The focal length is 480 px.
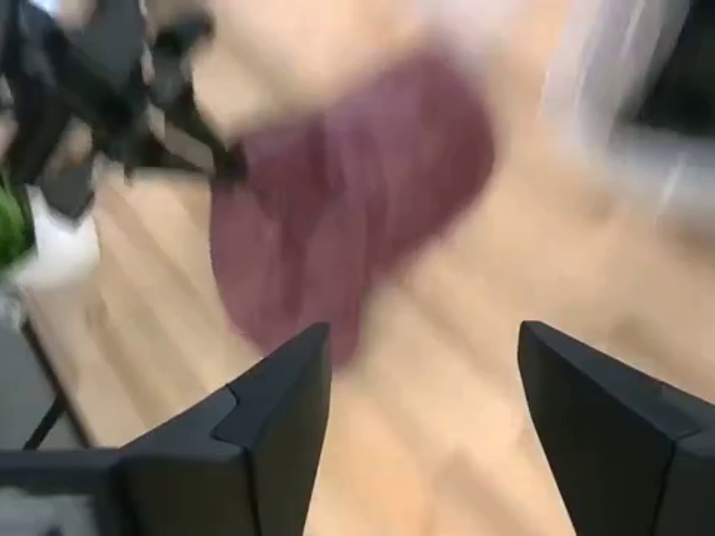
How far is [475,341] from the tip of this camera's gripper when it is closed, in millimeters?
218

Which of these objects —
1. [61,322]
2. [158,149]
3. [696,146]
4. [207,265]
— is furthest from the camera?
[61,322]

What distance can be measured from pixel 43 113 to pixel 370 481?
1.057ft

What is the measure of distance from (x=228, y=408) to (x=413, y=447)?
283 mm

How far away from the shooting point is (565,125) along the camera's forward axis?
1.004 ft

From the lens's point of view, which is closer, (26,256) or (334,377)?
(334,377)

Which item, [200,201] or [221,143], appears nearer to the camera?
[221,143]

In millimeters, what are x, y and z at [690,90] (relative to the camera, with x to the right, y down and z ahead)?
(193, -103, 267)

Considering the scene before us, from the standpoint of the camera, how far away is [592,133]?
0.971 feet

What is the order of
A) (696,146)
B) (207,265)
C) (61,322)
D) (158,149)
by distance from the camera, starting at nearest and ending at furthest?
(696,146) < (158,149) < (207,265) < (61,322)

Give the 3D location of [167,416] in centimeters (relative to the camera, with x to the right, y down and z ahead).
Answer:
(-16.9, 13.2, 44.5)

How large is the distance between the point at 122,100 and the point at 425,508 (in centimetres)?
34.2

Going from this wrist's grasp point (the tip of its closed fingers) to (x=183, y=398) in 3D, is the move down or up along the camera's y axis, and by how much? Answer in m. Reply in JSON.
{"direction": "down", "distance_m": 0.096}

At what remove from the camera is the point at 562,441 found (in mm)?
84

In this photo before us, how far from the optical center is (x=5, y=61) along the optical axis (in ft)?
1.02

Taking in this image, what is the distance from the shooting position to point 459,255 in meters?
0.33

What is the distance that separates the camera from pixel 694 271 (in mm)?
259

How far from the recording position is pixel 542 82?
317 mm

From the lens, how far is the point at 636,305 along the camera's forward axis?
0.891ft

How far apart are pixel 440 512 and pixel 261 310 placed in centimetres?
20.6

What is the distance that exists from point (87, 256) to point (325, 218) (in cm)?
28.4

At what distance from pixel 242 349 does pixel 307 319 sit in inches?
2.74

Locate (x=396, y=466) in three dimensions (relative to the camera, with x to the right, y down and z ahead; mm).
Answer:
(27, 136, 331)

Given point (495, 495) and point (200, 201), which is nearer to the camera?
point (495, 495)

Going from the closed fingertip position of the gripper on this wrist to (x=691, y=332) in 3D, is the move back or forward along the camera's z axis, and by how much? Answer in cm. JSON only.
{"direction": "forward", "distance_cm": 14.8}

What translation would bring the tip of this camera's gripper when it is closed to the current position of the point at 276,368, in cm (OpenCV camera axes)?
(-3.2, -0.2, -2.6)

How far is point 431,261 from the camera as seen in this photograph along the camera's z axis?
340 mm
